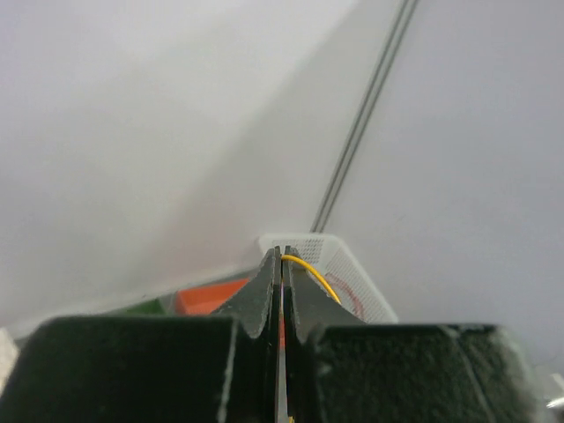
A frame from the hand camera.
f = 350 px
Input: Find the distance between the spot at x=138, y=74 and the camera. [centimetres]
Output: 53.0 centimetres.
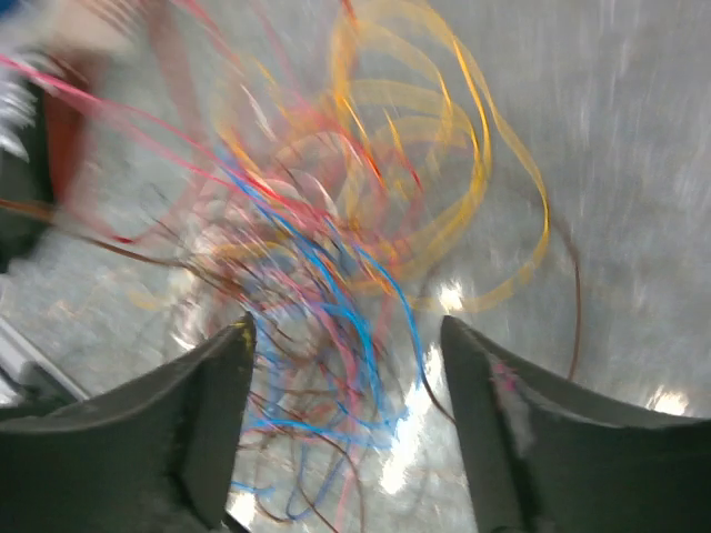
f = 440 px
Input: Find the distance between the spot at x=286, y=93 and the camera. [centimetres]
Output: 35.6 centimetres.
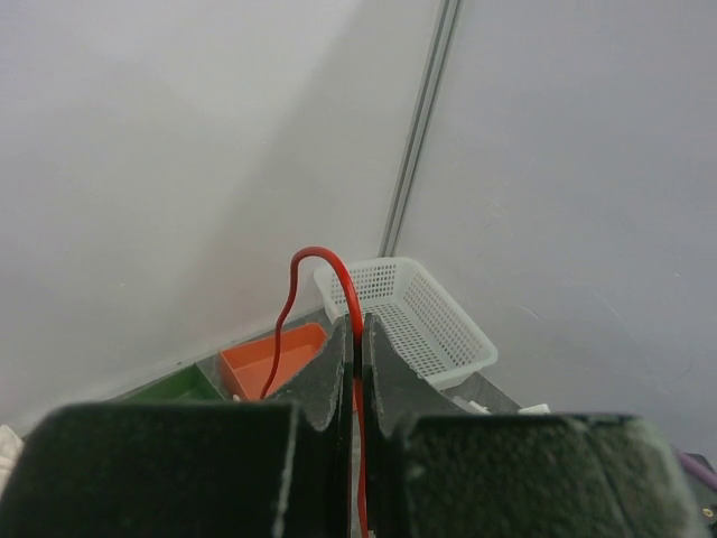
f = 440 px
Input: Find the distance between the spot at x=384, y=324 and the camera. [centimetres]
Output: 98.3 centimetres.
